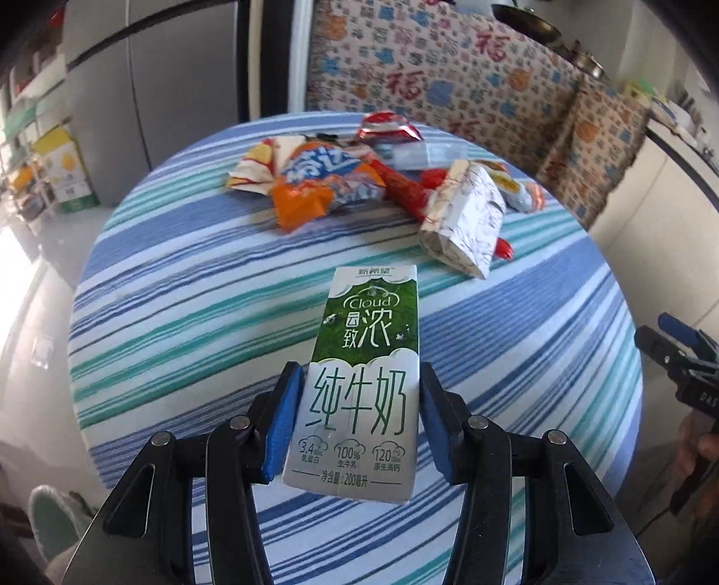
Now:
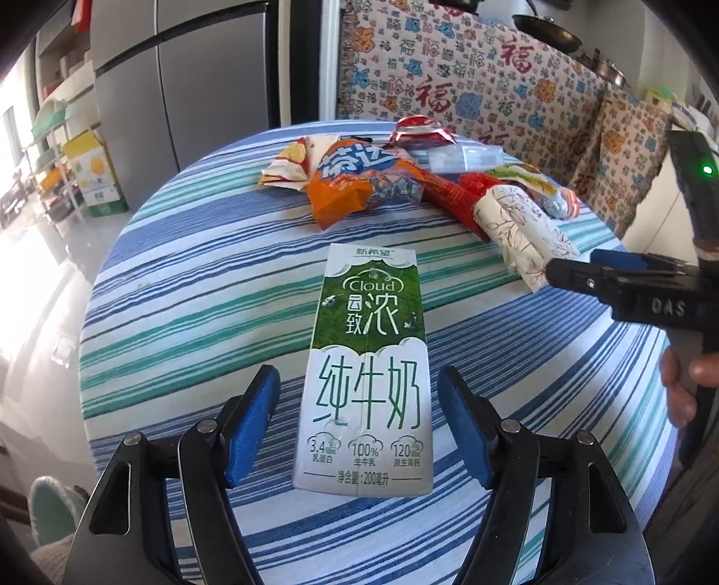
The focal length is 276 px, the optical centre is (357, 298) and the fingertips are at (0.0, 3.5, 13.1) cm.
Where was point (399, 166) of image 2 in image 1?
[360, 171]
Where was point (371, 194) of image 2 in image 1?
[332, 200]
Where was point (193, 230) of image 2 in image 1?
[166, 237]
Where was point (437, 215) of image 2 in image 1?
[397, 214]
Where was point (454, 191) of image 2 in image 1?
[415, 189]
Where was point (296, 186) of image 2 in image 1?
[262, 189]
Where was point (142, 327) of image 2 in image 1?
[126, 336]
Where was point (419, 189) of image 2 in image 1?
[379, 193]
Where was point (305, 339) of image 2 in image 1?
[275, 342]
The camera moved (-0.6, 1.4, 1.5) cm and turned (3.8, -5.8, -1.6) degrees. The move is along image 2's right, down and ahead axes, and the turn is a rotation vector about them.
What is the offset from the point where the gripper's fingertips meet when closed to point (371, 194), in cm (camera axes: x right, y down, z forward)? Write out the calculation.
Match in image 1: (332, 200)
Lens distortion: small
Without the rotation = (332, 200) rotated by (-3.8, 5.8, 1.6) degrees = (363, 220)
Shift in y = 220 - 194 = 26 px
Pixels from centre = 220 - 298 = -78 px
Depth = (focal length * move down - pixels from centre * move ahead) / shift = (276 * 1.4 - (-78) * 1.5) / 26 = (386.4 - (-117)) / 26 = 503.4 / 26 = 19.4 cm
Right of the camera ≈ 1.0 cm
Down from the camera ≈ -7.6 cm
Offset = (right, down, depth) - fingertips = (1.0, -7.6, 19.4) - (0.0, 3.5, 13.1) = (1.0, -11.1, 6.3) cm
Between the fingers? no
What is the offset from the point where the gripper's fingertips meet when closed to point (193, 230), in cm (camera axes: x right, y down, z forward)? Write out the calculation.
Match in image 1: (166, 237)
Lens distortion: too large to triangulate
Depth by eye ≈ 20.8 cm
Right of the camera ≈ -14.4 cm
Down from the camera ≈ -6.0 cm
Offset = (right, down, depth) - fingertips = (-14.4, -6.0, 20.8) - (0.0, 3.5, 13.1) = (-14.4, -9.5, 7.7) cm
Between the fingers? no
